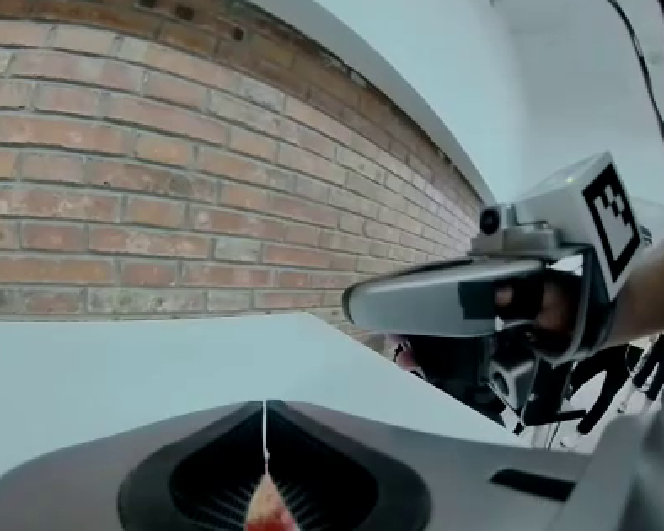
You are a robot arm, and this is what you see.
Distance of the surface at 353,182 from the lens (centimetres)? ~73 cm.
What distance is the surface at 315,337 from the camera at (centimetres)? ~56 cm.
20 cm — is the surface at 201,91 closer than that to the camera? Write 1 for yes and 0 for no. 0
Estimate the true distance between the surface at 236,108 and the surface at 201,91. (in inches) ~3 in.
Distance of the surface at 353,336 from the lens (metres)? ~0.93 m.
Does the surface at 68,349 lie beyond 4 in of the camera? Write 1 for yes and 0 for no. 1
